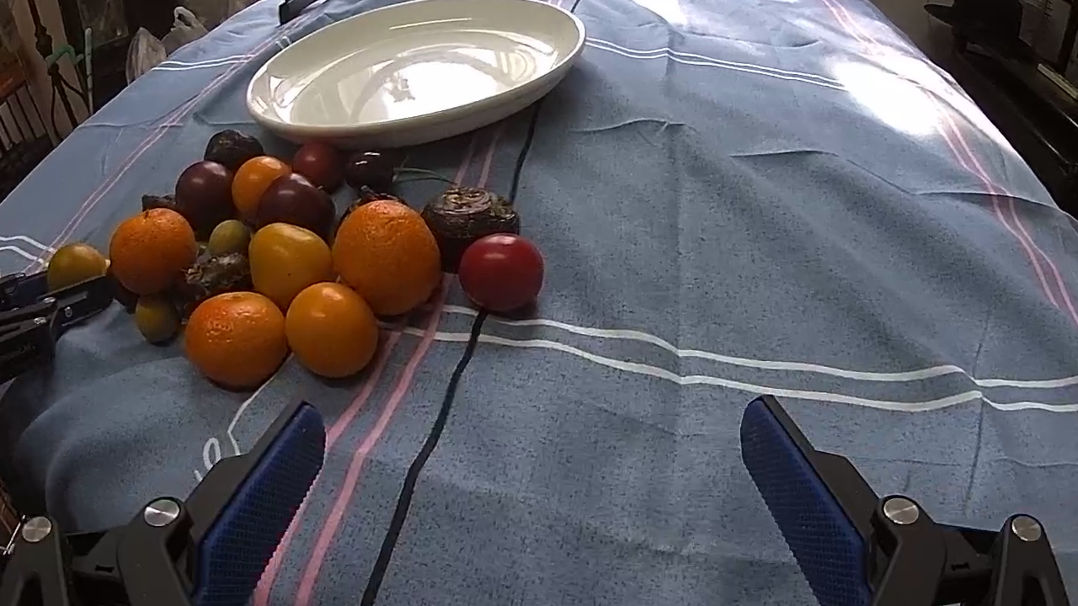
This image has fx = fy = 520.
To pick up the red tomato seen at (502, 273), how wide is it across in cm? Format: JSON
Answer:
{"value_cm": 3.3}
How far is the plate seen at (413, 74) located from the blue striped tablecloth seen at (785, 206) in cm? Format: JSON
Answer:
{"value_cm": 28.4}
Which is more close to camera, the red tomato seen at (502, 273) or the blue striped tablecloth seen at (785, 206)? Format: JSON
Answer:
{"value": "red tomato"}
